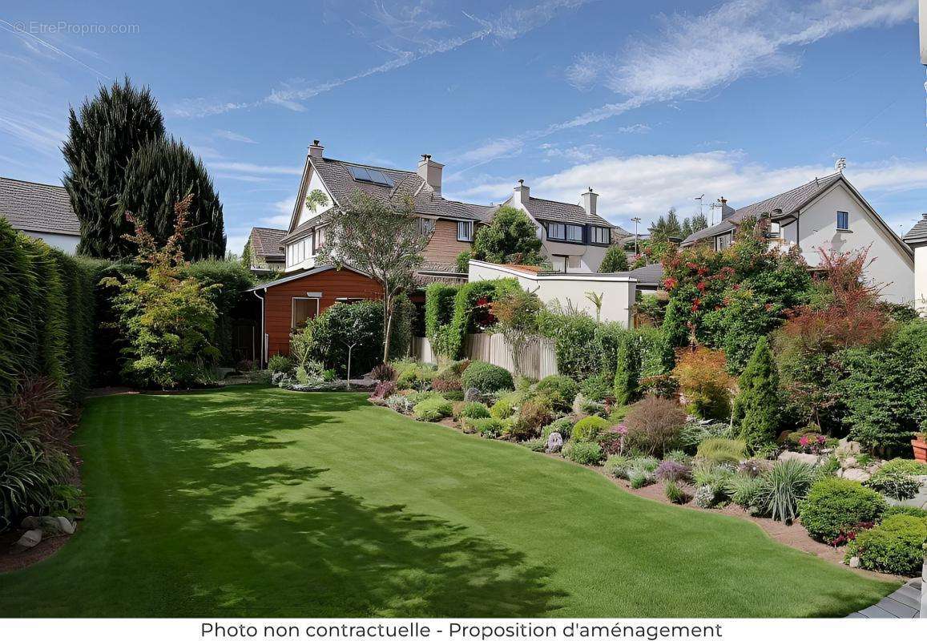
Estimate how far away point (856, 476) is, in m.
7.34
